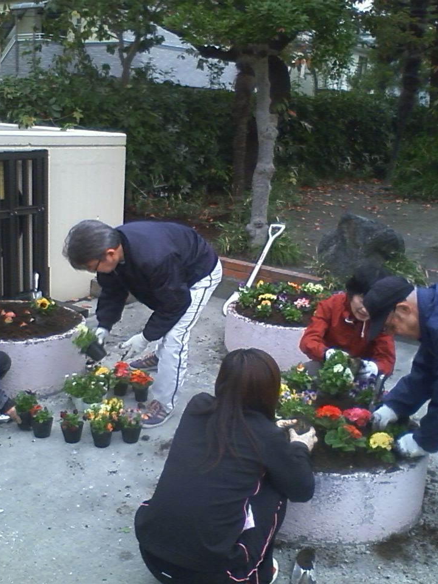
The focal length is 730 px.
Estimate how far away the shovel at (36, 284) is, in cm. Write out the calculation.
Opposite edges: (36, 272), (36, 299)
Real size ≈ 22.1 cm
Size in pixels = 299 - 272 = 27 px
Distance from the camera = focal length × real size / size in pixels = 730 × 22.1 / 27 = 597.5 cm
